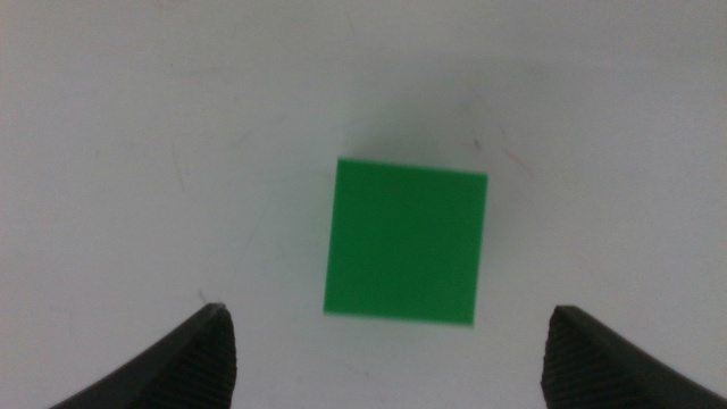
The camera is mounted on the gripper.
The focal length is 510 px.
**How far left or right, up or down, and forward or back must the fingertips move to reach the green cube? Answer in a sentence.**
You'd move 0.7 centimeters to the right, 0.1 centimeters up and 5.2 centimeters forward.

